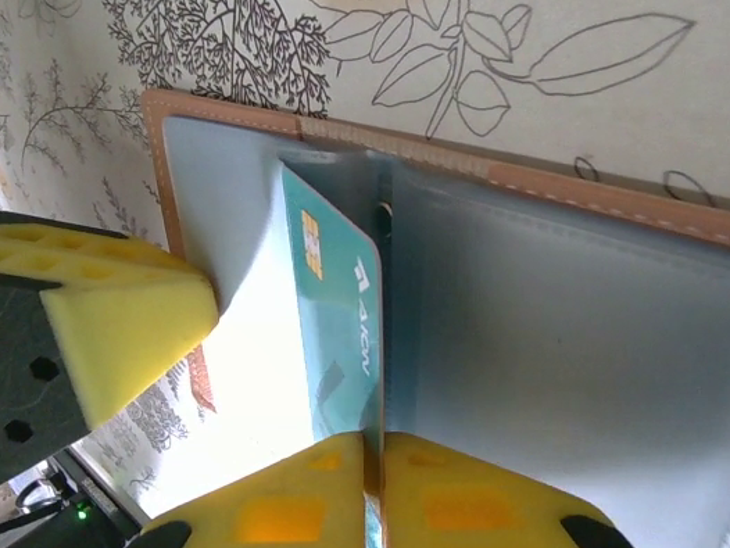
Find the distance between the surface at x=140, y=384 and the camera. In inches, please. 5.2 in
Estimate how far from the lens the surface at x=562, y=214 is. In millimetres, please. 80 mm
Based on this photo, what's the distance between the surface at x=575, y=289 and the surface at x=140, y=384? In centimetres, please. 10.3 cm
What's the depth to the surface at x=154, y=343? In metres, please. 0.133 m
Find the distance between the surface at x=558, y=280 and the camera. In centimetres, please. 8.4 cm
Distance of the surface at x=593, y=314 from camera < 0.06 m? no
